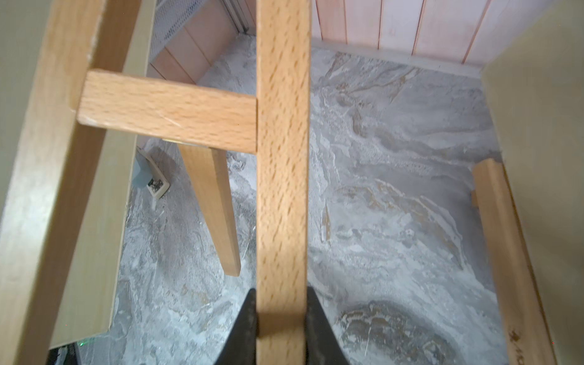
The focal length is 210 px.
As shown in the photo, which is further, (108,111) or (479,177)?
(479,177)

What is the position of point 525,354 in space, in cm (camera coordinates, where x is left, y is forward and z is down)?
(-16.5, 15.7, 11.4)

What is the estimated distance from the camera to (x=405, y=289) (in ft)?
0.78

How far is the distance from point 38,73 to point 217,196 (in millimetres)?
90

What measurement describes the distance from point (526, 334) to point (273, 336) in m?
0.20

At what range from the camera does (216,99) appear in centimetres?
7.3

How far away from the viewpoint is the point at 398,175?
291 mm

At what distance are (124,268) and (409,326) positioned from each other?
1.574ft

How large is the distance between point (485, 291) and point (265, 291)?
25.5 cm

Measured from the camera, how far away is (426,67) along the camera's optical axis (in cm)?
34.6

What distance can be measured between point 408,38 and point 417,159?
0.23m

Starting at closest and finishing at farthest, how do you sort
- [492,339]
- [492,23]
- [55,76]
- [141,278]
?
[55,76]
[492,339]
[492,23]
[141,278]

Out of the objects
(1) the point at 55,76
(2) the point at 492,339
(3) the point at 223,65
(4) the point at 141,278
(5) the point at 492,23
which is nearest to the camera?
(1) the point at 55,76

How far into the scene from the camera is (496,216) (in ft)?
0.63

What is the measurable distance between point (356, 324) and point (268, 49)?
26.9 centimetres

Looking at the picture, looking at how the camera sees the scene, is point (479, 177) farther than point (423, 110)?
No

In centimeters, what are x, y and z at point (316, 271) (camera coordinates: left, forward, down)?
(-3.0, 27.7, 11.0)

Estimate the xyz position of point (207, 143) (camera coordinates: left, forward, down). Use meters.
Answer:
(0.031, 0.075, -0.013)

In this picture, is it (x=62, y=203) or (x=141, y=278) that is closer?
(x=62, y=203)

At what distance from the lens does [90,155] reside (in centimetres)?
8.0

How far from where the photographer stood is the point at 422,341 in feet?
0.71

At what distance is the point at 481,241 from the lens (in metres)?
0.23

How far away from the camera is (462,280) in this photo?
0.744ft
